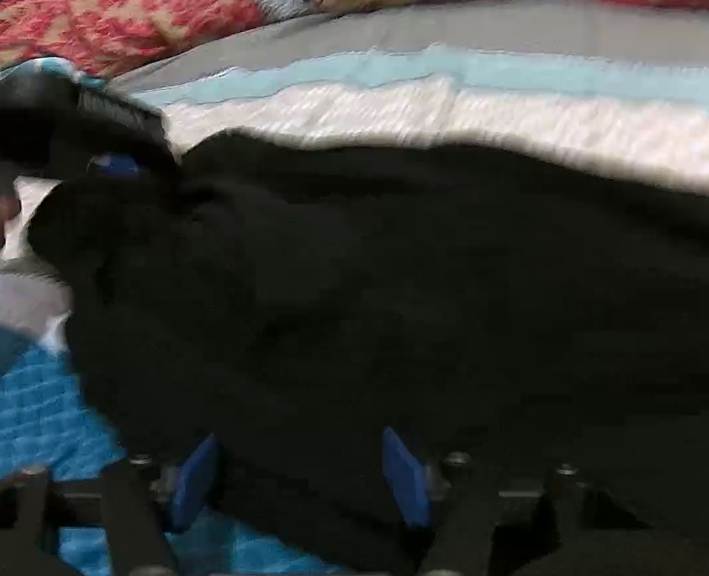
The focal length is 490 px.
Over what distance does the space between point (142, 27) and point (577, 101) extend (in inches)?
20.95

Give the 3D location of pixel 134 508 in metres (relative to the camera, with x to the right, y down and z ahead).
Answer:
(-0.036, 0.036, 0.070)

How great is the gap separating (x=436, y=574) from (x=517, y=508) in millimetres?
32

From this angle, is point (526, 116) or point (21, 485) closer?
point (21, 485)

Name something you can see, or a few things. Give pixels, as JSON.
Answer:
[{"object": "black pants", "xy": [441, 294]}]

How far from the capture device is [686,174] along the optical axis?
0.648 feet

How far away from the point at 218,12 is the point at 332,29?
14.0 cm

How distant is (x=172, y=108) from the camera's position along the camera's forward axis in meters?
0.43

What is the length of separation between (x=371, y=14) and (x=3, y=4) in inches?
30.95

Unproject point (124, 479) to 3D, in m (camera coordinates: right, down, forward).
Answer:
(-0.042, 0.035, 0.079)

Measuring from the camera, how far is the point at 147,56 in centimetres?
54.3

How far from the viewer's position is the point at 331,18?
1.605ft

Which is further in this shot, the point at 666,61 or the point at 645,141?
the point at 666,61

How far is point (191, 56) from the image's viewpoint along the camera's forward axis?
0.54 m

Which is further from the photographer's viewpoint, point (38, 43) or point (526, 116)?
point (38, 43)

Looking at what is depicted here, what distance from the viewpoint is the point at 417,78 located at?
0.34m

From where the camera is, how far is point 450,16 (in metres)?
0.45

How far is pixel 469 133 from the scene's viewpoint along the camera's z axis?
0.26 metres
